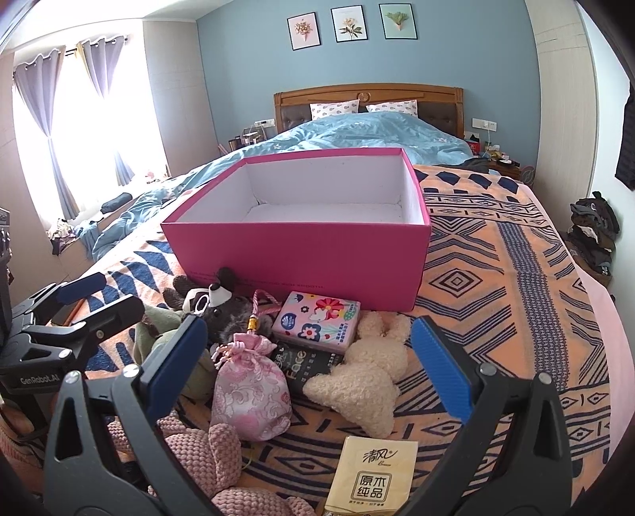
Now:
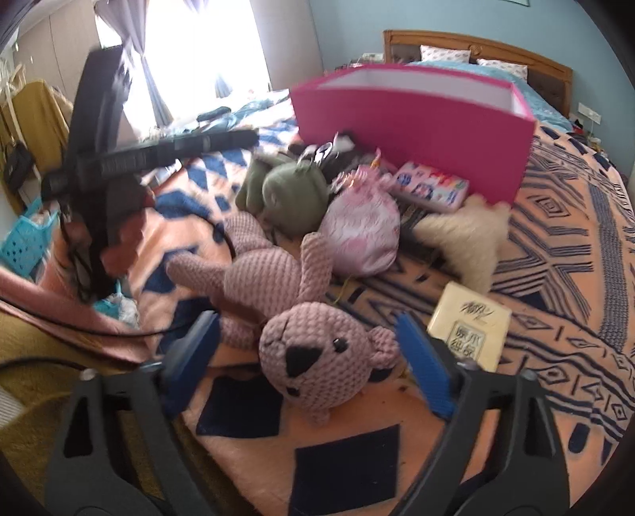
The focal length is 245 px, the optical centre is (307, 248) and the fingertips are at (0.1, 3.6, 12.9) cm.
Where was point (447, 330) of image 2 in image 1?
[351, 482]
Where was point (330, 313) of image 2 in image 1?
[244, 502]
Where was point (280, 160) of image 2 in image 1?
[162, 321]
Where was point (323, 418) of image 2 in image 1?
out of view
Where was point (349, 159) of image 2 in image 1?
[227, 317]
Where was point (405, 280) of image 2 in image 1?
[308, 431]
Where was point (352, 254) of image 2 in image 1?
[248, 428]
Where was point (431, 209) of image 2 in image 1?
[322, 350]
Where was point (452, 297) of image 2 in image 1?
[352, 452]
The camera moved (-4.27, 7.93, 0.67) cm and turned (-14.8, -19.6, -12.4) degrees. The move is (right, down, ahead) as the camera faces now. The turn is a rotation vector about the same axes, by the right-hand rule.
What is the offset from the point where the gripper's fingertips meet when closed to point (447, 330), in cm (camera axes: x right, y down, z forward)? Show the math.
Same point in image 1: (351, 482)
Lens distortion: too large to triangulate
Depth ≈ 11.8 cm
Right of the camera ≈ 8.0 cm
Down from the camera ≈ 4.7 cm
Offset = (right, down, depth) − fingertips = (8.0, 4.7, 11.8) − (0.1, 3.6, 12.9) = (7.9, 1.1, -1.1) cm
Between the fingers? no
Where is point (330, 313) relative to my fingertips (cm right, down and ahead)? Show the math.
Same point in image 1: (244, 502)
Lens distortion: too large to triangulate
Depth ≈ 11.2 cm
Right of the camera = (x − centre x) × depth ÷ focal length = (330 − 307) × 11.2 ÷ 245 = 1.1 cm
Down from the camera = (y − centre y) × depth ÷ focal length = (313 − 248) × 11.2 ÷ 245 = 3.0 cm
Offset = (right, down, depth) − fingertips = (1.1, 3.0, 11.2) − (0.1, 3.6, 12.9) = (1.0, -0.6, -1.7) cm
Between the fingers? maybe
